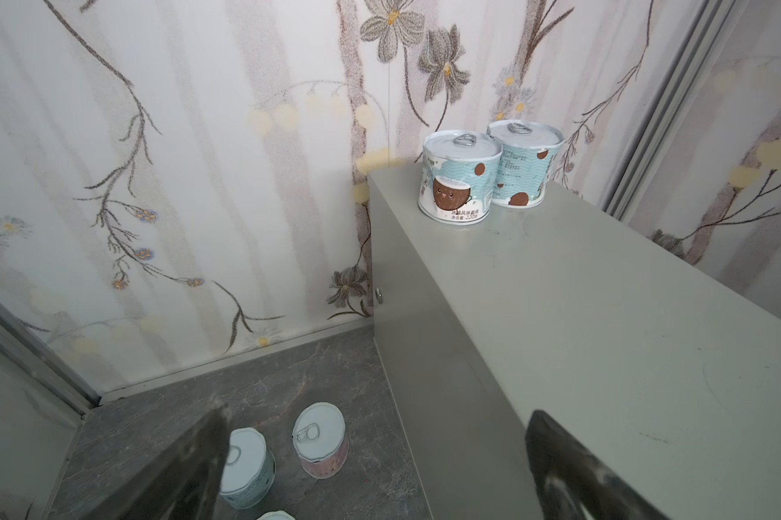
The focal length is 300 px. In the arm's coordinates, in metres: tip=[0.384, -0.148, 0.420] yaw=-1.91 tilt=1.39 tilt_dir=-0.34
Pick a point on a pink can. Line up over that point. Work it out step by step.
Pink can: at (320, 441)
Where the gripper would land: (374, 494)
Error right in the picture ≈ -0.074 m
Error up in the picture ≈ 0.138 m
Picture right, in the arm's axes = (cos(yaw), sin(yaw)) = (cos(-1.91), sin(-1.91)) = (-0.333, -0.943)
Picture up, in the arm's axes = (-sin(yaw), cos(yaw)) = (0.943, -0.333)
Move = error right × picture right + error up × picture up = -0.074 × (-0.333, -0.943) + 0.138 × (0.943, -0.333) = (0.155, 0.024) m
Goal = tip + move = (0.384, -0.148) + (0.155, 0.024) = (0.539, -0.124) m
Distance to move = √(0.155² + 0.024²) = 0.157 m
Lined up before the move (within 0.02 m)? 0.157 ≥ 0.02, so no
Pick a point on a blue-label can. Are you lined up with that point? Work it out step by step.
Blue-label can: at (530, 140)
Where the gripper would land: (374, 494)
Error right in the picture ≈ 0.157 m
Error up in the picture ≈ 0.249 m
Picture right, in the arm's axes = (cos(yaw), sin(yaw)) = (cos(-1.91), sin(-1.91)) = (-0.333, -0.943)
Picture up, in the arm's axes = (-sin(yaw), cos(yaw)) = (0.943, -0.333)
Move = error right × picture right + error up × picture up = 0.157 × (-0.333, -0.943) + 0.249 × (0.943, -0.333) = (0.183, -0.231) m
Goal = tip + move = (0.384, -0.148) + (0.183, -0.231) = (0.567, -0.379) m
Distance to move = √(0.183² + (-0.231)²) = 0.295 m
Lined up (within 0.02 m)? 0.295 ≥ 0.02, so no
